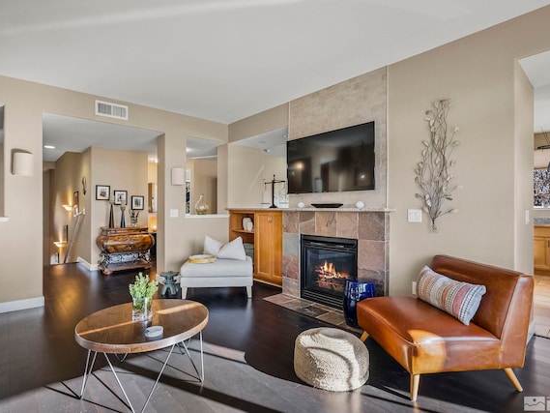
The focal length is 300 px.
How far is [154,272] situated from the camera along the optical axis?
5.83 m

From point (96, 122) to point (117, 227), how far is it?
2373 mm

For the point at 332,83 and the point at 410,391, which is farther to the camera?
the point at 332,83

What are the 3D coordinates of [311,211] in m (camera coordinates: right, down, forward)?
(0.48, 0.06, 4.01)

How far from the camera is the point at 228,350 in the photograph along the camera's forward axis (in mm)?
2572

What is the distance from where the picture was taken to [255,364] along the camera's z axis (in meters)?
2.36

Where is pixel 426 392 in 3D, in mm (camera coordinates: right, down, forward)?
(1003, 1228, 2019)

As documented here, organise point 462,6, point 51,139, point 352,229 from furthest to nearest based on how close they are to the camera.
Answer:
point 51,139
point 352,229
point 462,6

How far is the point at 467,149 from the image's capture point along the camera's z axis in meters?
2.78

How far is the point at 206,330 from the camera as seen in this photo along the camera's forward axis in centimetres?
298

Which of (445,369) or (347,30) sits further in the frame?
(347,30)

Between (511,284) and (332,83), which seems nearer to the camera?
(511,284)

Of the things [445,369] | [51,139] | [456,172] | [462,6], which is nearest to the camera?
[445,369]

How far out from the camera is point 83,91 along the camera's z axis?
13.1 feet

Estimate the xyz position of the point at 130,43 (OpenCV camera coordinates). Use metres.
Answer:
(-1.34, -1.51, 2.81)

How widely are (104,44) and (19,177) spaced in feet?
6.62

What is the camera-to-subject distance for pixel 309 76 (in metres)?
3.61

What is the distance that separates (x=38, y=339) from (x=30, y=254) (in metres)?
1.38

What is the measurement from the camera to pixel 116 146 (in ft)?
19.6

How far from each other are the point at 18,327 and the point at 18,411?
5.44 ft

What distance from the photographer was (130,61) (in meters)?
3.16

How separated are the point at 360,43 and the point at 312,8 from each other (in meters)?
0.73

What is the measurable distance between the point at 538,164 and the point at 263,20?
19.4ft
